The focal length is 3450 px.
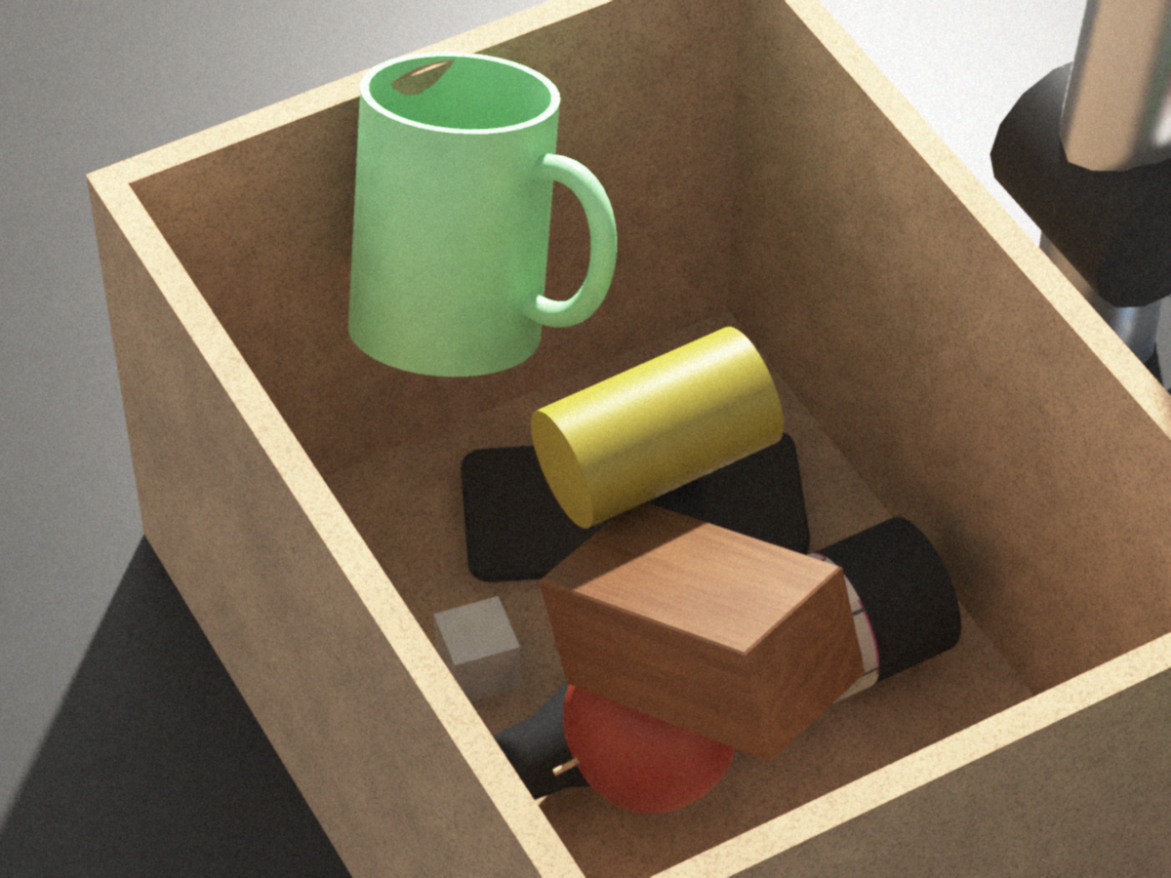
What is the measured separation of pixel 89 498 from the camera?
151.7 centimetres

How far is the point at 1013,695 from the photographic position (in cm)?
144.1

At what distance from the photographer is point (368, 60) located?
1.699 metres

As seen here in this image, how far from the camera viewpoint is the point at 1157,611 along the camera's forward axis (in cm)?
130.8

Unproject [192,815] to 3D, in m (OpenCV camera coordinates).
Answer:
(-0.160, 0.153, 1.407)

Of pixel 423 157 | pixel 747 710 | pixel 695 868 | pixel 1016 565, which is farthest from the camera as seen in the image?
pixel 1016 565

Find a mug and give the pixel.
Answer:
(464, 218)

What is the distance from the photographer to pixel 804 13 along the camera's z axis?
139.6 centimetres

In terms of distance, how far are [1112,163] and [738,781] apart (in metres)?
0.296

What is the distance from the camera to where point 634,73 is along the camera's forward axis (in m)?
1.439

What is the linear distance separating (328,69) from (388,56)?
0.031 meters

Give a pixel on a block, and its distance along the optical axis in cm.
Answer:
[704,628], 123.4 cm

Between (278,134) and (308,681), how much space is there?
0.709 ft

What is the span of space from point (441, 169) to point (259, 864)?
0.964ft

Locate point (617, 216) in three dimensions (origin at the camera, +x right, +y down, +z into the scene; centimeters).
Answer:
(1.4, -9.7, 149.8)

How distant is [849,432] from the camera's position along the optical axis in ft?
4.958

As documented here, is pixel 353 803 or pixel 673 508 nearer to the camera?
pixel 353 803

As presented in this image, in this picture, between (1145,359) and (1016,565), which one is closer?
(1016,565)

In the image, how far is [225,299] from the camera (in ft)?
4.621
